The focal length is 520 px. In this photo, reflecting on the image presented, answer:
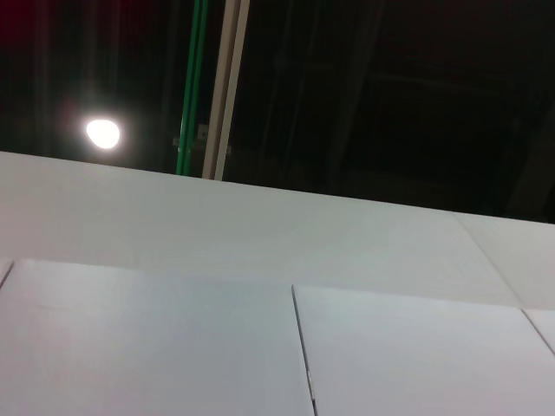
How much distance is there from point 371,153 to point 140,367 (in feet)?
6.690

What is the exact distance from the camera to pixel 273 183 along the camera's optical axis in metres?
2.536

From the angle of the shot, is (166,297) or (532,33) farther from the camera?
(532,33)

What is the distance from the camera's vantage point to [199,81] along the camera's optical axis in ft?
7.358

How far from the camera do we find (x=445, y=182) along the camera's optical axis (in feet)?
8.676

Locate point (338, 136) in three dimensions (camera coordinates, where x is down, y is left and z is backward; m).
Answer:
(-0.339, -0.256, -2.438)

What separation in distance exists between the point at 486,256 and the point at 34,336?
2.708 ft

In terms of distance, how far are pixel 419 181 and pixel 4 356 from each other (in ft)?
7.504

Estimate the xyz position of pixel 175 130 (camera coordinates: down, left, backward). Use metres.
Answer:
(-0.353, 0.482, -2.348)

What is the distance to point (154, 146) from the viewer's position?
93.91 inches

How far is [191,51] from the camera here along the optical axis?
2.162 metres

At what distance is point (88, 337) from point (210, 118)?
178.2 cm

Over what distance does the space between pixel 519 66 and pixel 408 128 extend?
0.546 meters

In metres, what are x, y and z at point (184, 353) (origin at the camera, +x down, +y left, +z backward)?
(0.175, 0.120, -0.639)

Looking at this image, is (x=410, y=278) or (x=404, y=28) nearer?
(x=410, y=278)

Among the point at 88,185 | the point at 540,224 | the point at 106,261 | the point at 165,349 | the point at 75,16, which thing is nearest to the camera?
the point at 165,349

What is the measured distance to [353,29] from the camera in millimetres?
2195

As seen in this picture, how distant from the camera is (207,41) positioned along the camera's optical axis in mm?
2156

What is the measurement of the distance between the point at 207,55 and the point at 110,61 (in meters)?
0.395

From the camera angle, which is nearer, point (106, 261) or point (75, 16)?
point (106, 261)

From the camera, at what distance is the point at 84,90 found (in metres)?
2.214

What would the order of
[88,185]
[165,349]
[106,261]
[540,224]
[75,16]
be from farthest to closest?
[75,16], [540,224], [88,185], [106,261], [165,349]

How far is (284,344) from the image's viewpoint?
690mm
